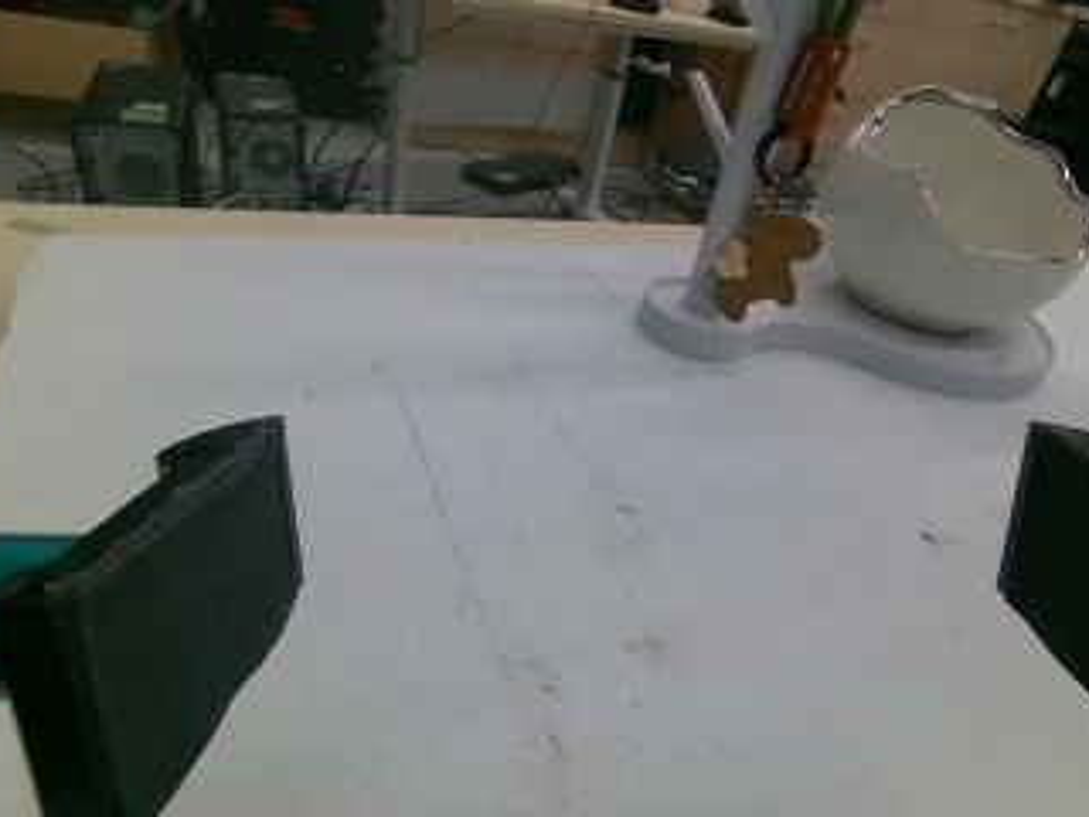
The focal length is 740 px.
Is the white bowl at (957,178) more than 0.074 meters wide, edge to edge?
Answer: yes
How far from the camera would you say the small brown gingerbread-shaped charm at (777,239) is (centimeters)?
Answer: 32.0 centimeters
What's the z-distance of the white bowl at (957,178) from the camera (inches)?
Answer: 16.5 inches
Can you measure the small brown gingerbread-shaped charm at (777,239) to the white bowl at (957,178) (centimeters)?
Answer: 17.3 centimeters
